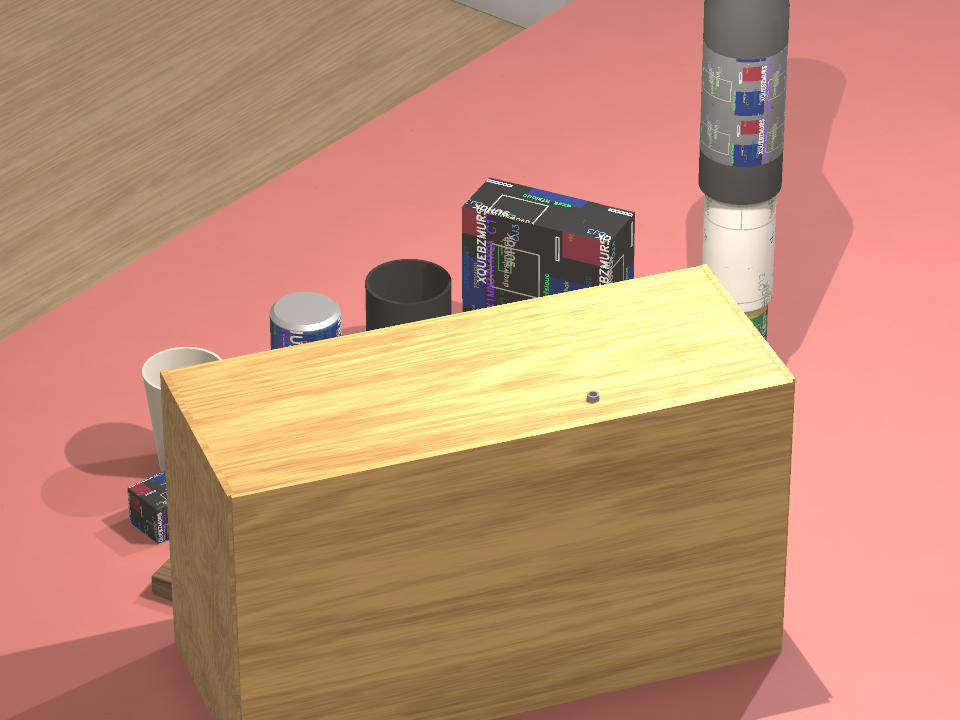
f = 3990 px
[INFO] distance from camera to the can at (741, 249) (m): 3.65
[INFO] the spot at (649, 592) to the spot at (279, 658) straight line (m): 0.33
[INFO] the spot at (585, 248) distance to camera (m): 3.65
